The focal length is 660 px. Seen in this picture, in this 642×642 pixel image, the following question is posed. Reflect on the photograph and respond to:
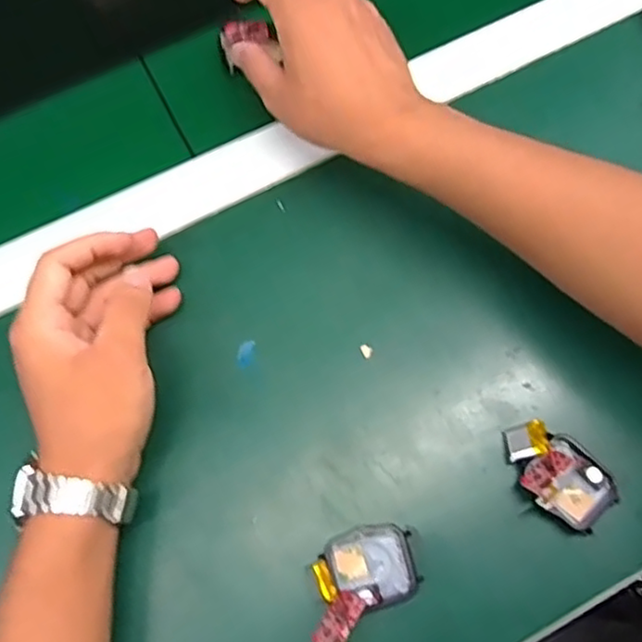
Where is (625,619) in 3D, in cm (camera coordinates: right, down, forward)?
(18.9, 18.5, 41.1)

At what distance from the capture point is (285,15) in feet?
1.15

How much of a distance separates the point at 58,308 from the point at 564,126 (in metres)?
0.37

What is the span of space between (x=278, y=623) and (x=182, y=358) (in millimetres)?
152

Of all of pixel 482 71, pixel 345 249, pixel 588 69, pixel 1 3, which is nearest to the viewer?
pixel 345 249

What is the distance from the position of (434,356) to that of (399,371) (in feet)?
0.07

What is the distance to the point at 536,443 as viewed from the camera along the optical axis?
0.35 metres

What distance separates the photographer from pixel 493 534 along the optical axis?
354 mm

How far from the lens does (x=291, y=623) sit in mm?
345

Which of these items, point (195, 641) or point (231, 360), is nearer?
point (195, 641)

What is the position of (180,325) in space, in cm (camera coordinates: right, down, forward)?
(-8.4, 0.3, 39.3)

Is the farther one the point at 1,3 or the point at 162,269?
the point at 1,3

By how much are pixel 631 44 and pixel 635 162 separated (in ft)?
0.27

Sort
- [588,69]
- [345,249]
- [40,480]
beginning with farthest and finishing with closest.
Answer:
[588,69], [345,249], [40,480]

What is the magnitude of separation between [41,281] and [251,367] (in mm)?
123

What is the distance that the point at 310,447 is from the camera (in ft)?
1.22

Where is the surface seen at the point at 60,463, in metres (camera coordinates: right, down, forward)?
(-0.123, 0.067, 0.314)

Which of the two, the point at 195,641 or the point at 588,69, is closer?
the point at 195,641

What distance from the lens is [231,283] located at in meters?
0.40

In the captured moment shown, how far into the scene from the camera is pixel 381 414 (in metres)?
0.37

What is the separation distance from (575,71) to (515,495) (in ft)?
1.03

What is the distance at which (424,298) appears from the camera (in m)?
0.40

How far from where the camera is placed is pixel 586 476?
35.4cm
